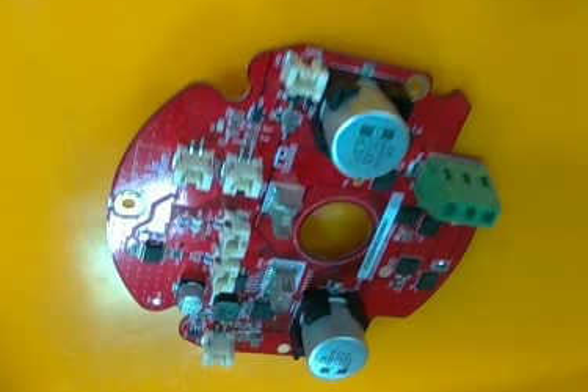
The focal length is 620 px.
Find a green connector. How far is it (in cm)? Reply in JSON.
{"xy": [441, 187], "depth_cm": 13.9}
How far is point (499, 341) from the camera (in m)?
0.18
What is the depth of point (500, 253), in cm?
16.8
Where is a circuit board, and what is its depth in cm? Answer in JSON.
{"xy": [214, 212], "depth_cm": 14.3}
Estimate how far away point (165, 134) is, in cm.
13.3
